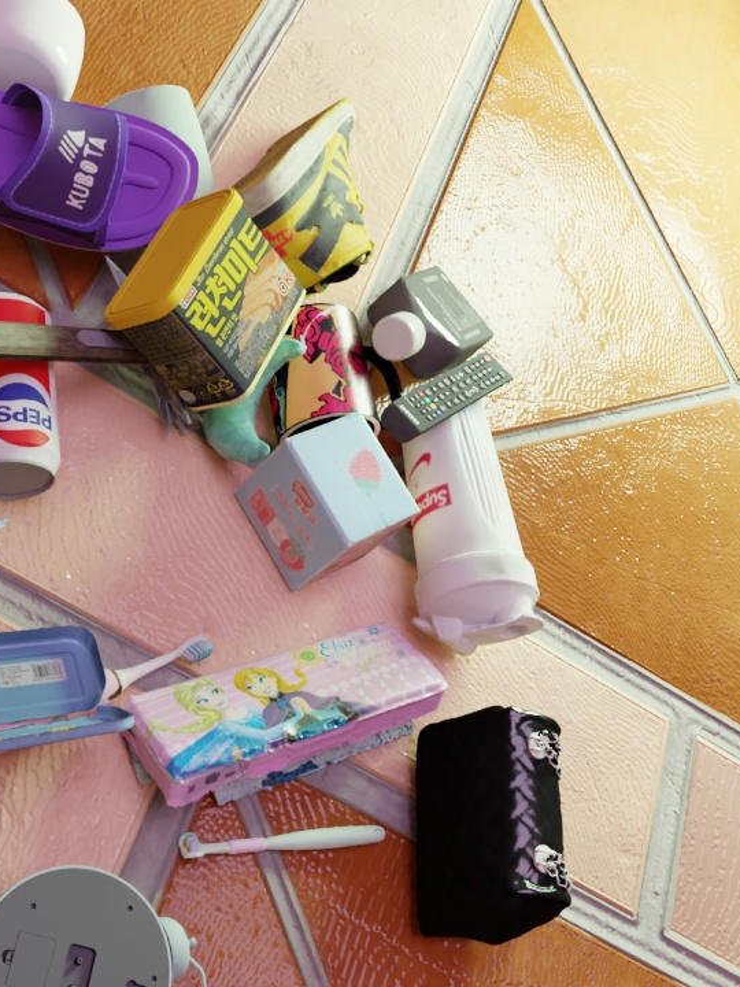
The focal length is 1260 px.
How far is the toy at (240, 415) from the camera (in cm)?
96.6
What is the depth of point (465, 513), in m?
0.967
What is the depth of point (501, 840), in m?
0.833
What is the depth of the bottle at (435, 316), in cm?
105.8
